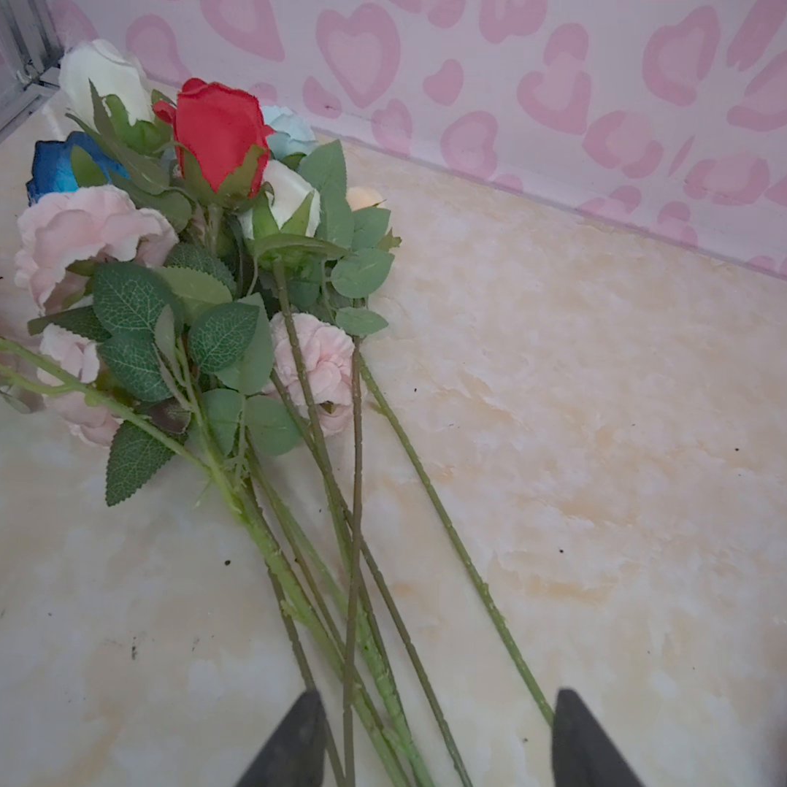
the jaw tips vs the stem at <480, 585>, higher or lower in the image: Lower
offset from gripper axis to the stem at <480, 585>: Right by 28mm, down by 106mm
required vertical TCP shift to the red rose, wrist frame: Up by 113mm
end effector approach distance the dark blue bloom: 270mm
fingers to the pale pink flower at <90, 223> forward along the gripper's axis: 195mm
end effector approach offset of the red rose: 237mm
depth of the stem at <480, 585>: 277mm
